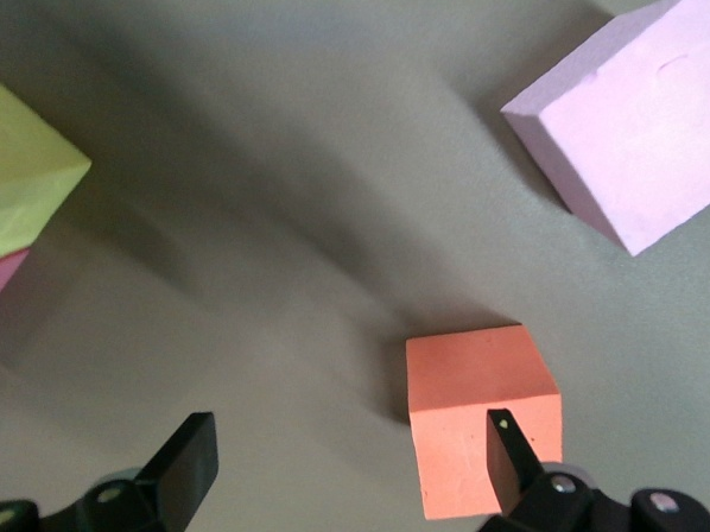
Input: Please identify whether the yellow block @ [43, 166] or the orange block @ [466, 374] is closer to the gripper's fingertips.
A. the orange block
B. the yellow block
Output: A. the orange block
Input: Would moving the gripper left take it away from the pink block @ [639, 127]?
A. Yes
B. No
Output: A. Yes
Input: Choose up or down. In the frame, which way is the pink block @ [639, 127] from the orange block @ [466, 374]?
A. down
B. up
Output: B. up
